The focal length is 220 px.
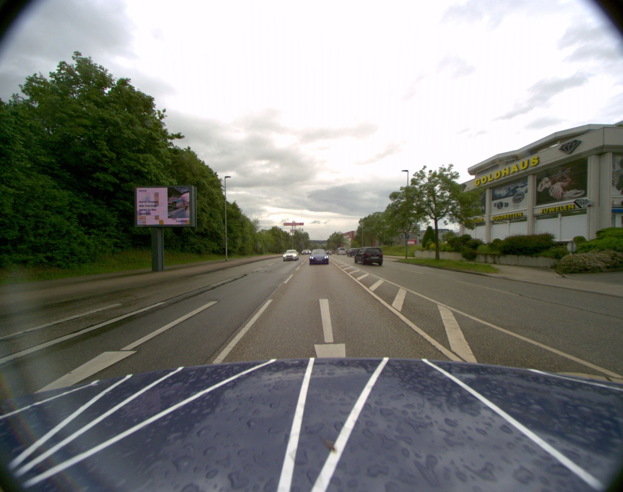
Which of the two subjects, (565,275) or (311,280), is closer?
(311,280)

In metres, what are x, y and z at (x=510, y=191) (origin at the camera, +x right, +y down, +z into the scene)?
(22.82, -6.56, 25.28)

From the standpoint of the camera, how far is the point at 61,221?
1264 centimetres

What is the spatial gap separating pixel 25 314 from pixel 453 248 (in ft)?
108

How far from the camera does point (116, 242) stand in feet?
58.9

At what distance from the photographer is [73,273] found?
13.3 m

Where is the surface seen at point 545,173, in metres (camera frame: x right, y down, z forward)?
(22.91, -7.31, 21.48)

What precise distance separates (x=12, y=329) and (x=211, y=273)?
10.7 metres

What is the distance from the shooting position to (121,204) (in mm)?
16346

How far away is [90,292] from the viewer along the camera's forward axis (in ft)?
28.2

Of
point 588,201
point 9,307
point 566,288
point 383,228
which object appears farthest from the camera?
point 383,228

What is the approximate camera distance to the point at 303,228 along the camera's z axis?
78.4m

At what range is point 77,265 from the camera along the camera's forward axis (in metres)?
14.3

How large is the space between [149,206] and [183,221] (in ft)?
7.96

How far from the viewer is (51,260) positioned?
12869 mm

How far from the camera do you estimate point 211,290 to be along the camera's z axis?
9.32 meters

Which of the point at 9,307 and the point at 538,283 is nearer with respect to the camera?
the point at 9,307

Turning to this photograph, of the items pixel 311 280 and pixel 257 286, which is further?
pixel 311 280

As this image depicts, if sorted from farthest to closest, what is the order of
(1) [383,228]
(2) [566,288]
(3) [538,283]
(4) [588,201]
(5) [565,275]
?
(1) [383,228], (4) [588,201], (5) [565,275], (3) [538,283], (2) [566,288]

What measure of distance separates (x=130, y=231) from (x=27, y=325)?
52.3 ft

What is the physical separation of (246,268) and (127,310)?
40.9 ft

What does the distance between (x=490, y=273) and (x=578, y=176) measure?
15587 mm

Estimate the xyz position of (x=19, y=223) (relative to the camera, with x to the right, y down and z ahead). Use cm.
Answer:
(-1483, -127, 1107)
